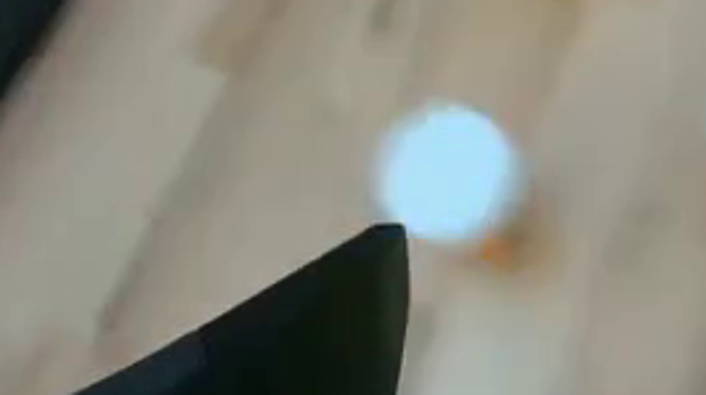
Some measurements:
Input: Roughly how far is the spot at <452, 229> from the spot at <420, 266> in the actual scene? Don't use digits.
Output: seven centimetres
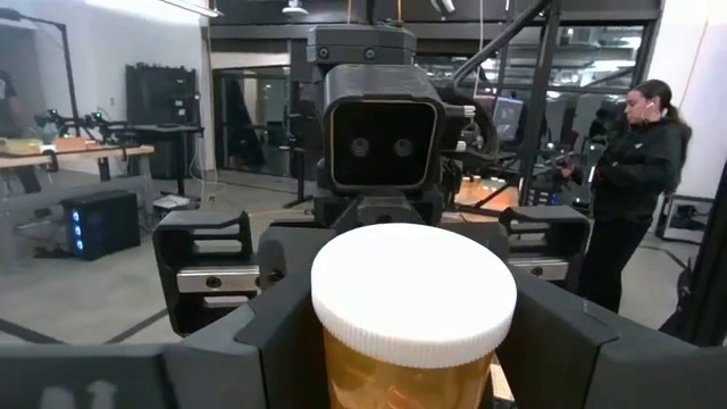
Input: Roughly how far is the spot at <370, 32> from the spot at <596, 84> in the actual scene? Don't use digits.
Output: five hundred twenty-five centimetres
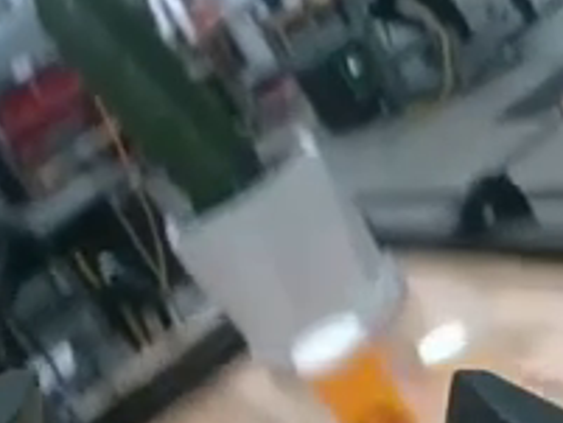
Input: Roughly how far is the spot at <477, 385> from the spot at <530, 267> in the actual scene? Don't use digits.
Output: fifty-seven centimetres
